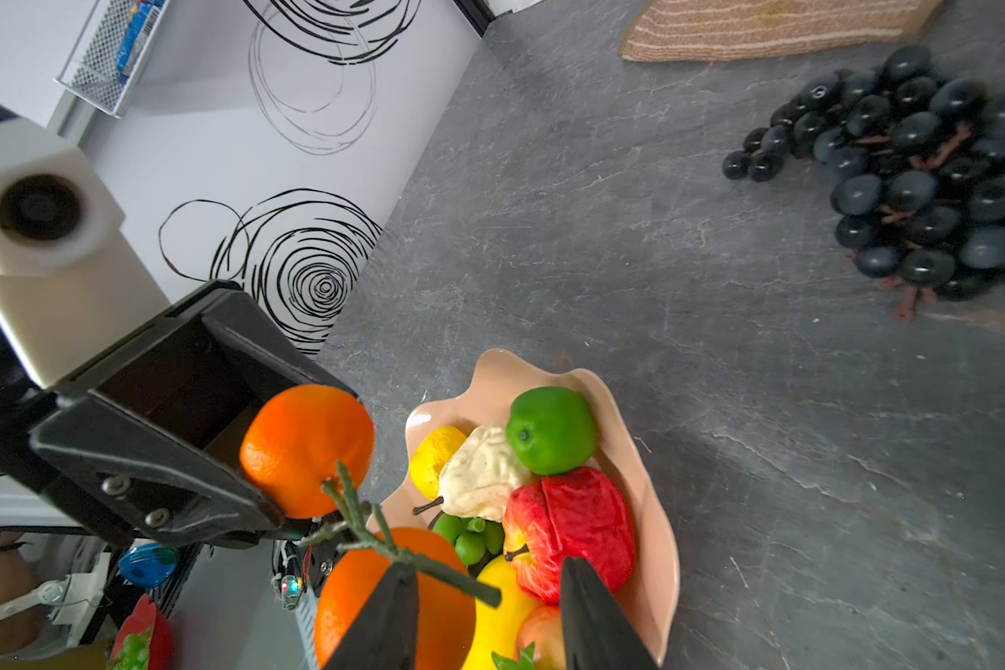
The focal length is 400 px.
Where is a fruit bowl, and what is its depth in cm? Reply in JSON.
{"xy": [504, 374], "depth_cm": 31.5}
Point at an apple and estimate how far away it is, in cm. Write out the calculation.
Location: (568, 517)
Edge pixels: (504, 550), (631, 522)
Span in the image = √((631 − 504)² + (550 − 522)²) = 130 px
Real span ≈ 7.4 cm
Distance from the camera = focal length × real span ÷ span in the image = 400 × 7.4 ÷ 130 = 22.8 cm
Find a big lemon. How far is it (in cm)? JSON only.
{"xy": [496, 622], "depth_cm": 23.2}
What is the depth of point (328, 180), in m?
0.697
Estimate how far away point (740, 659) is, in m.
0.210
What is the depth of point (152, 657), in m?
0.624
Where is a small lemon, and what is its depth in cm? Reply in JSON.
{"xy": [444, 441], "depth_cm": 31.9}
